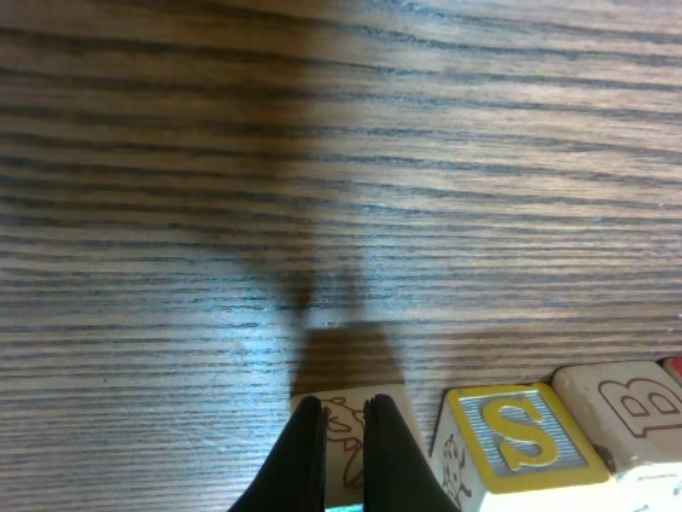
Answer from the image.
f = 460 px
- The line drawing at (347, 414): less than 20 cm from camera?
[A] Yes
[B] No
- A
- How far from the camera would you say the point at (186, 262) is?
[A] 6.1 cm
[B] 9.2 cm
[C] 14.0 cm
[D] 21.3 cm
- B
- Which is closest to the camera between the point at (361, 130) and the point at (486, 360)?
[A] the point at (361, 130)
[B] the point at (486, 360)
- A
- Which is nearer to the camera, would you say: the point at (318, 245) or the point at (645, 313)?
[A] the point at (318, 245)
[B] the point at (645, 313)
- A
